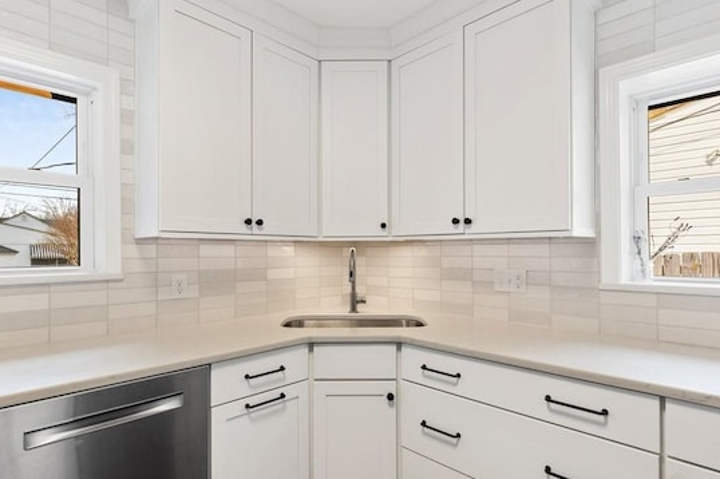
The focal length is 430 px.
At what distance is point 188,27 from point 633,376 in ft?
6.79

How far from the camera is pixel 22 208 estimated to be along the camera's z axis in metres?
1.68

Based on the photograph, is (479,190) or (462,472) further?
(479,190)

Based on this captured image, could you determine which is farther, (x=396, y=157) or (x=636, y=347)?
(x=396, y=157)

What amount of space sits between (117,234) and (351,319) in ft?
4.06

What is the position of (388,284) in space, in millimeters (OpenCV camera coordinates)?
(182, 288, 2708)

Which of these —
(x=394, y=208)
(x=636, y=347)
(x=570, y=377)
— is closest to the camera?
(x=570, y=377)

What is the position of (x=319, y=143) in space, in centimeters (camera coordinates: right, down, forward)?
(-22, -52, 232)

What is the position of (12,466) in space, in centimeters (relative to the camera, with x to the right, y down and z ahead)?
(-88, 58, 105)

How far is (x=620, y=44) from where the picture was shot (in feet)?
5.90

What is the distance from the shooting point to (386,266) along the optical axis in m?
2.73

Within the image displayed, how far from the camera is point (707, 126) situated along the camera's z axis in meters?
1.75

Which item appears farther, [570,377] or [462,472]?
[462,472]

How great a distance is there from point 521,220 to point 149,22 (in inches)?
69.5

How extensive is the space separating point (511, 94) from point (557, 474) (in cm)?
146

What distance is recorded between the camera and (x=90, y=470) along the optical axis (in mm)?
1171

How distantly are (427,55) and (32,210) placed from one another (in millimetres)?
1891

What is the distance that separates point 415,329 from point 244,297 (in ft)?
3.15

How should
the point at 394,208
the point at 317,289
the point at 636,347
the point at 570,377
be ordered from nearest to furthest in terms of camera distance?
the point at 570,377 → the point at 636,347 → the point at 394,208 → the point at 317,289

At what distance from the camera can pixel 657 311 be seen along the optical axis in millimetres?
1688

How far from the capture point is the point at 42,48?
1640 mm

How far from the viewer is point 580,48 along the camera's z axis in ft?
5.72

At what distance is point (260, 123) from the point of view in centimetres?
205
